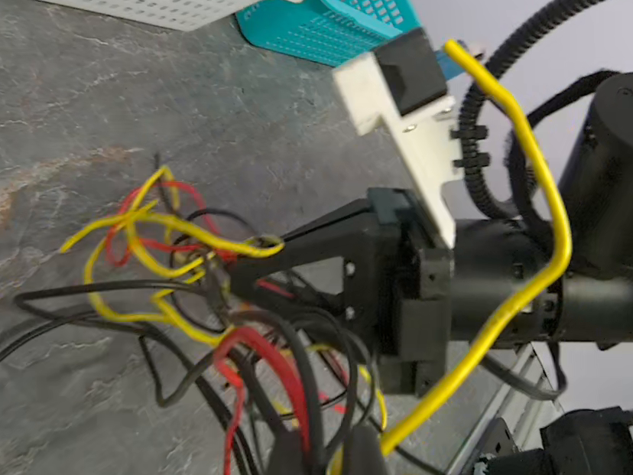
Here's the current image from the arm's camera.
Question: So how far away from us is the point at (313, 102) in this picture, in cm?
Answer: 54.9 centimeters

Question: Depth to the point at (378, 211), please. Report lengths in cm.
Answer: 24.9 centimeters

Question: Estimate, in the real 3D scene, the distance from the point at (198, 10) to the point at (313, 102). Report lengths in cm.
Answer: 19.8 centimeters

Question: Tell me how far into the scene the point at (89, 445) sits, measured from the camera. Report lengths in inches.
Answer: 10.2 inches

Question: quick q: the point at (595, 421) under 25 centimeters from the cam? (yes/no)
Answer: no

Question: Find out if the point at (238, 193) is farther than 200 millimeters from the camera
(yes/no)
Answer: yes

